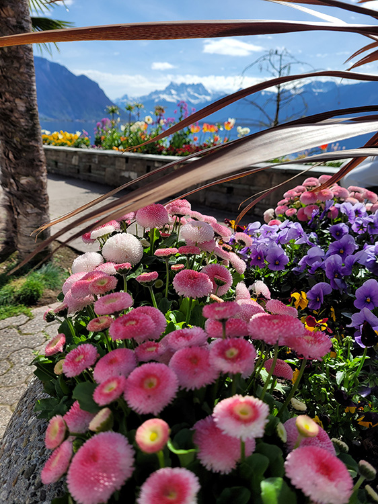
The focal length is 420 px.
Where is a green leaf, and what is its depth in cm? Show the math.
Position in the image: (254, 470)
Opposite edges: (253, 492), (257, 453)
Span in pixels = √((257 − 253)² + (492 − 453)²) = 39 px
Real span ≈ 2.8 cm
Depth = focal length × real span ÷ span in pixels = 420 × 2.8 ÷ 39 = 30.2 cm
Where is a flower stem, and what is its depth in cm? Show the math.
Position in the image: (293, 388)
Opposite edges: (279, 416), (307, 359)
Span in pixels = √((307 − 279)² + (416 − 359)²) = 64 px
Real span ≈ 5.5 cm
Depth = focal length × real span ÷ span in pixels = 420 × 5.5 ÷ 64 = 36.1 cm
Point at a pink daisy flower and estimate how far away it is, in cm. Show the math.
Position in the image: (218, 447)
Opposite edges: (193, 427), (237, 461)
Span in pixels = √((237 − 193)² + (461 − 427)²) = 56 px
Real span ≈ 3.7 cm
Depth = focal length × real span ÷ span in pixels = 420 × 3.7 ÷ 56 = 27.8 cm
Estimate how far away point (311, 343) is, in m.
0.33
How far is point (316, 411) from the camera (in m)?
0.52
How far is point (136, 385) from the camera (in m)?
0.28
